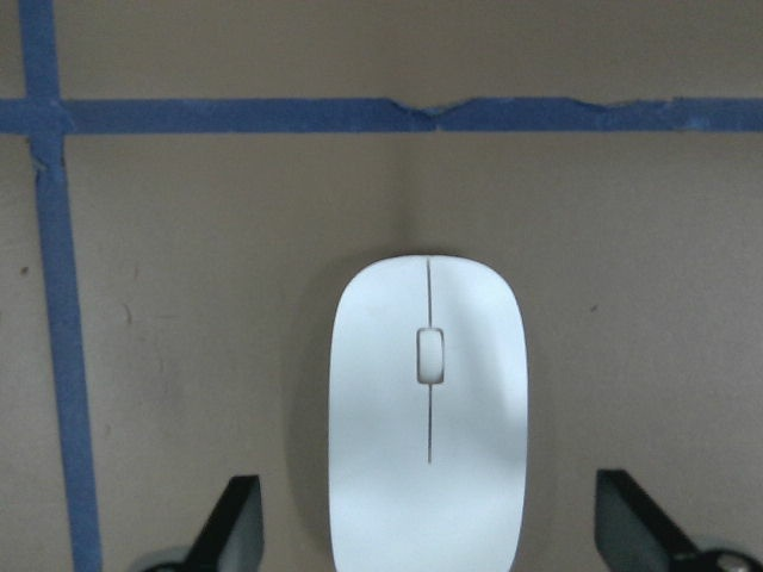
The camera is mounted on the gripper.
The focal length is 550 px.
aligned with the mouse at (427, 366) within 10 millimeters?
no

